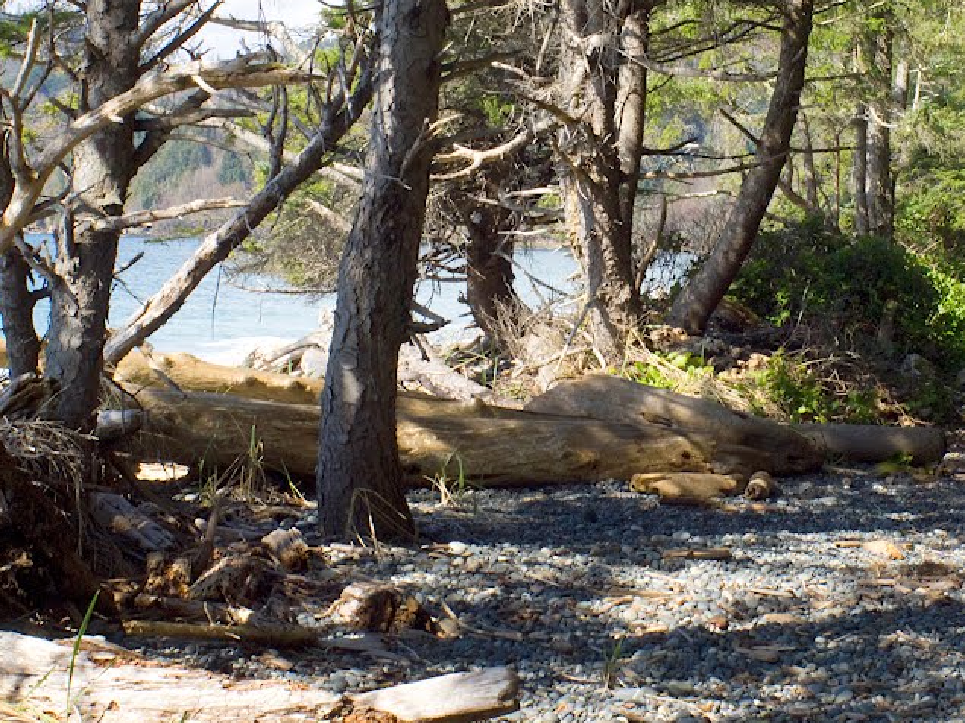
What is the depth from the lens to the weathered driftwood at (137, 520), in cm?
537.1
